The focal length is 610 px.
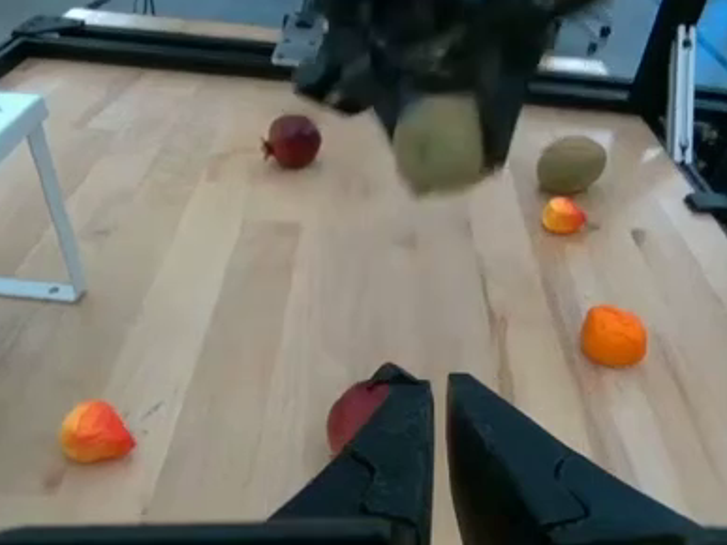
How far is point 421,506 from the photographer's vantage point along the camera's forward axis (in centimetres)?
6.4

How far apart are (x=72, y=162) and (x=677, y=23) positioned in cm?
63.4

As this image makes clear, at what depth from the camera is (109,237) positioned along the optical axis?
0.461 m

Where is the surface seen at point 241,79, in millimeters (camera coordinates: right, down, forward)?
(-139, -220, 705)

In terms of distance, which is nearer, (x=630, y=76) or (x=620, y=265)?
(x=620, y=265)

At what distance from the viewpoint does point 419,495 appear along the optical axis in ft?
0.212

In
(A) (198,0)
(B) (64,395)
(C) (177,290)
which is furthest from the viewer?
(A) (198,0)

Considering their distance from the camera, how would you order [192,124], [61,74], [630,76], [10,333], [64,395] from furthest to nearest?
[630,76] → [61,74] → [192,124] → [10,333] → [64,395]

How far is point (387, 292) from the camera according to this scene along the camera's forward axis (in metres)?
0.437

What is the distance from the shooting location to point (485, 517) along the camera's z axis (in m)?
0.078

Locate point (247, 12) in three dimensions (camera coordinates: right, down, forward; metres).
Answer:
(-0.600, -1.345, 3.187)

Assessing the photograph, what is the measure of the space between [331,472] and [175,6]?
3.542m

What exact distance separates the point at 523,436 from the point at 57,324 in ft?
1.237

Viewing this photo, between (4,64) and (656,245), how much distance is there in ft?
2.243

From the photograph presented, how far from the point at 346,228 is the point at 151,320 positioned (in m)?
0.171

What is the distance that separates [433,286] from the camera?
44.5 cm

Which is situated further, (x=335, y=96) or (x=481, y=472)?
(x=335, y=96)

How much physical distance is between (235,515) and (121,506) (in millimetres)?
56

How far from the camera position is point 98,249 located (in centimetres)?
45.0

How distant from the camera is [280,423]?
0.341 m

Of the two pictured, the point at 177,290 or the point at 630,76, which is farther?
the point at 630,76

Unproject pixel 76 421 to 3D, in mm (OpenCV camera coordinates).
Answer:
(-143, 75, 304)

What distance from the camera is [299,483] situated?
0.313 metres
